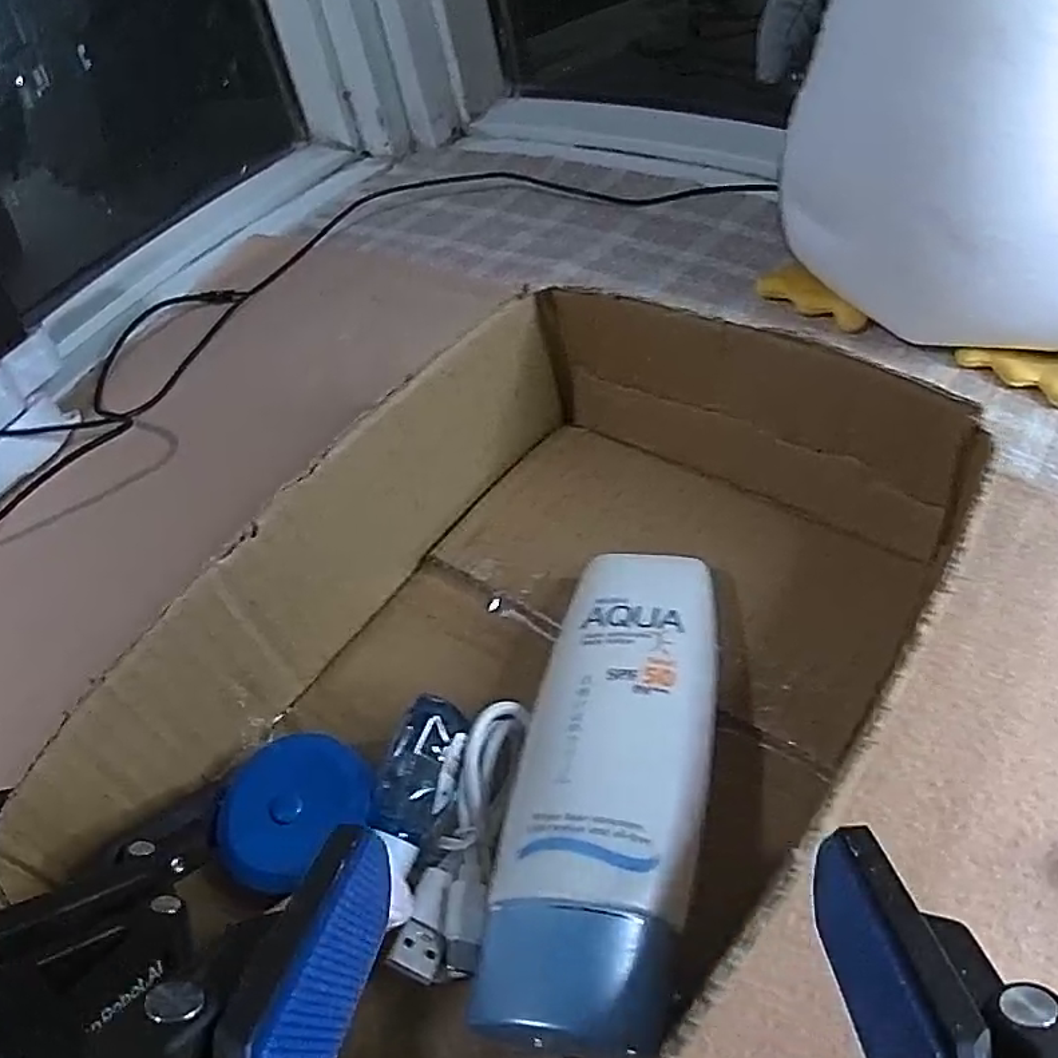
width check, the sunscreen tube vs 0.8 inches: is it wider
Yep.
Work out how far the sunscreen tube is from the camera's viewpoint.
About 7.5 inches.
